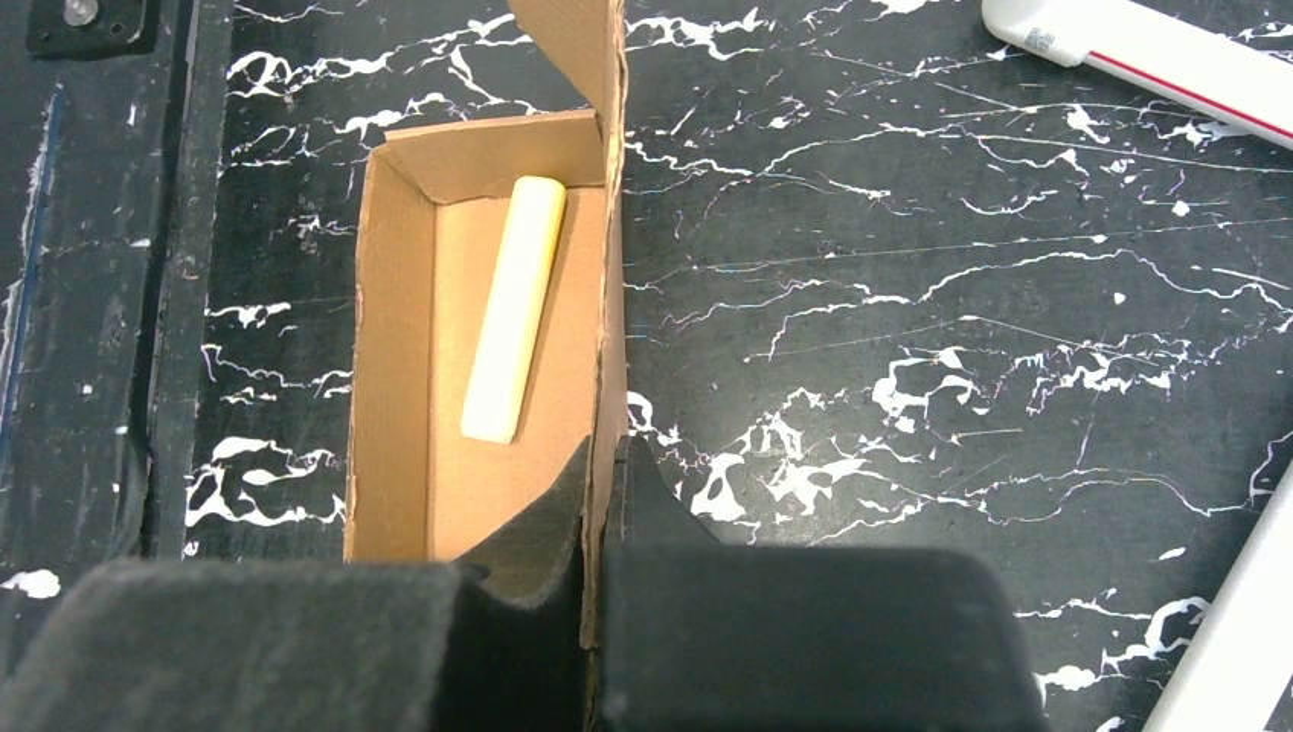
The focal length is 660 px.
Planning a pinch grasp: is the yellow highlighter at pixel column 531, row 229 narrower than the 3.6 centimetres finger gap? Return a boolean. True
What's the range from the camera to the yellow highlighter at pixel column 531, row 229? Use a full sentence. As far as I can tell, the yellow highlighter at pixel column 531, row 229 is 28.0 centimetres from the camera.
If I'm looking through this camera, how far away is the paper box at pixel column 442, row 487? Use a full sentence. The paper box at pixel column 442, row 487 sits 27.9 centimetres from the camera.
Actual length of the yellow highlighter at pixel column 531, row 229, please. Use a full sentence. The overall length of the yellow highlighter at pixel column 531, row 229 works out to 11.3 centimetres.
Judging from the image, how far is the paper box at pixel column 442, row 487 from the yellow highlighter at pixel column 531, row 229? Use a full sentence. In the real scene, the paper box at pixel column 442, row 487 and the yellow highlighter at pixel column 531, row 229 are separated by 11.5 centimetres, point to point.
